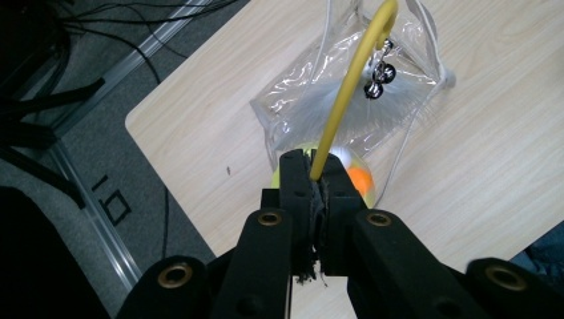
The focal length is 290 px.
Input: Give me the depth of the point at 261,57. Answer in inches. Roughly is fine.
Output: 20 inches
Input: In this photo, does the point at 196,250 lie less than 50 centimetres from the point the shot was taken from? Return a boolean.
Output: False
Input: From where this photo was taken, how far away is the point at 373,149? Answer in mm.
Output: 470 millimetres
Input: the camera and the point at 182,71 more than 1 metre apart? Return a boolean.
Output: False
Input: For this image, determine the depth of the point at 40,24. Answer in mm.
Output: 1315 millimetres
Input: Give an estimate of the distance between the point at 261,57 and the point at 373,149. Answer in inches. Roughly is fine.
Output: 10 inches
